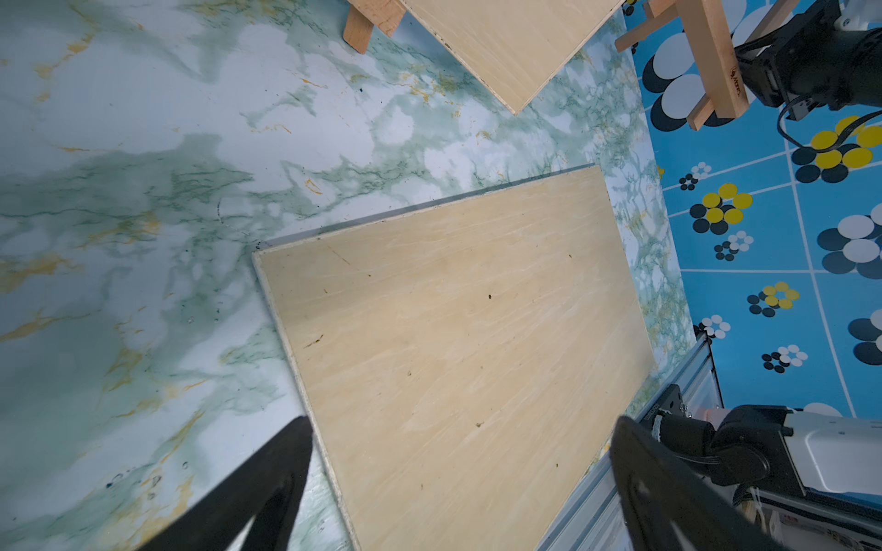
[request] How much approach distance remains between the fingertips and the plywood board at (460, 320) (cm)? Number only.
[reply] 15.3
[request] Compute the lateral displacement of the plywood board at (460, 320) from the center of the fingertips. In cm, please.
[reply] right 0.5
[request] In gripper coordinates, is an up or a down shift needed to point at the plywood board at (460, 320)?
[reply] down
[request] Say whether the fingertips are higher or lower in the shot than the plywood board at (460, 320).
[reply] lower
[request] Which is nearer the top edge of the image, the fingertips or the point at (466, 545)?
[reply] the fingertips
